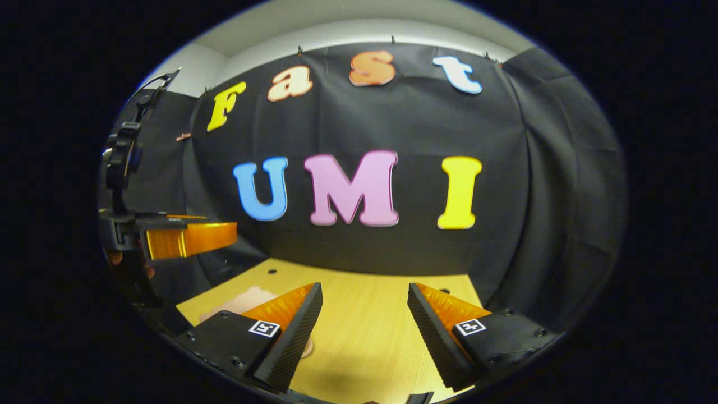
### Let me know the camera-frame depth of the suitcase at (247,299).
The suitcase at (247,299) sits about 55.4 centimetres away.

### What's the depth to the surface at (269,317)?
It's roughly 7.8 centimetres from the lens.

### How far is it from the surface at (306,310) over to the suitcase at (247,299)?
They're about 74.2 centimetres apart.

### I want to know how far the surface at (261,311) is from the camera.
8.3 centimetres or so.

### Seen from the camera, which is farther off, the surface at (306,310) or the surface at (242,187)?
The surface at (242,187) is further away.

